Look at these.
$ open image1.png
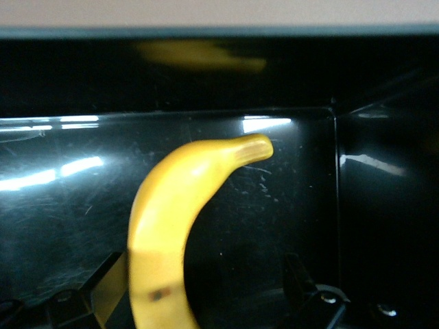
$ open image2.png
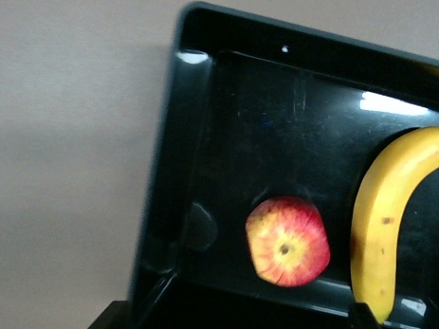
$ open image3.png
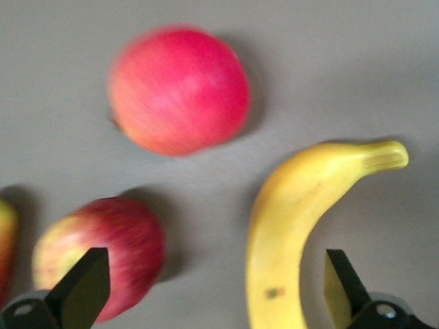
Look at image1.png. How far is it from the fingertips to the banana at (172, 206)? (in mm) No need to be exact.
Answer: 49 millimetres
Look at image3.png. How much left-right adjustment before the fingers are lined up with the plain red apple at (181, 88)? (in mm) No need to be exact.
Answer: left 18 millimetres
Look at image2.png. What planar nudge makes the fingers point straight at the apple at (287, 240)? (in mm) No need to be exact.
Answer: right 28 millimetres and up 8 millimetres
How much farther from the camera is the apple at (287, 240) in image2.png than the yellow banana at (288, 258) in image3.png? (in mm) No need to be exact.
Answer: 72 millimetres
